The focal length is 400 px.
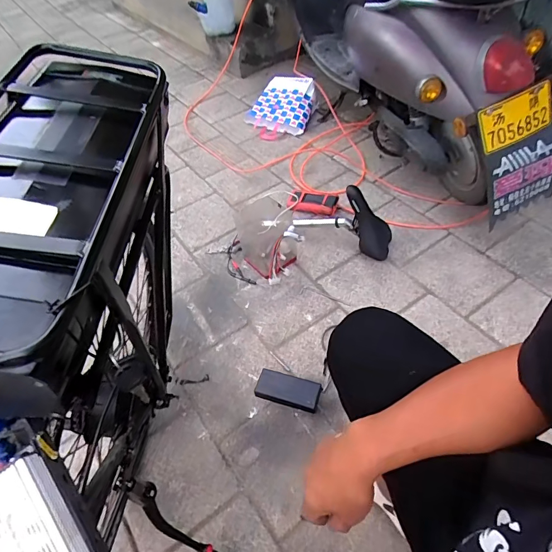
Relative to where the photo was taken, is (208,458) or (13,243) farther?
(208,458)

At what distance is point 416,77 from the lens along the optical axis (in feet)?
3.805

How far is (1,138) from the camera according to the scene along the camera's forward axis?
1.524 ft

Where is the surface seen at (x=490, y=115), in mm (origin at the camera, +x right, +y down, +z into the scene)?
(567, -424, 1050)

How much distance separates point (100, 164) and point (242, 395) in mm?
792

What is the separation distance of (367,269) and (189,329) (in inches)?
23.52

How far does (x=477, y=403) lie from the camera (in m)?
0.420

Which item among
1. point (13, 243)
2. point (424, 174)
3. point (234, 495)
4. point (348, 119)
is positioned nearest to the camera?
point (13, 243)

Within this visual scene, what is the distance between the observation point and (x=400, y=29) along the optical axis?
3.723 ft

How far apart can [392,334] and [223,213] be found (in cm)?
106.5

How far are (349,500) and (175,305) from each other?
2.977 feet

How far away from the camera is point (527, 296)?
118.2cm

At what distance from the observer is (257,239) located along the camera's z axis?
4.262 feet

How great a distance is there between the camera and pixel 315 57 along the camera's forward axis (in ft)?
5.820

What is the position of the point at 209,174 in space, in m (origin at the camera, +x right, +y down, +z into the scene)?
(-0.278, -0.422, 1.658)

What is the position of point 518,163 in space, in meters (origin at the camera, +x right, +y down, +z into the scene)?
(0.677, -0.315, 1.110)

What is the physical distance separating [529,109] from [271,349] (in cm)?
96.4

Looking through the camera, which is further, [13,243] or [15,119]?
[15,119]

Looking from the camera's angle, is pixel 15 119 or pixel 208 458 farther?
pixel 208 458

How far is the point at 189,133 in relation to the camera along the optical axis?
1871mm

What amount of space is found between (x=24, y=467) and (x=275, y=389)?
2.517 feet

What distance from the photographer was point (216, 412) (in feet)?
3.381

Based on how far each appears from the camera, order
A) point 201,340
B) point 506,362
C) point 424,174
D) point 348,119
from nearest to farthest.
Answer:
point 506,362 < point 201,340 < point 424,174 < point 348,119
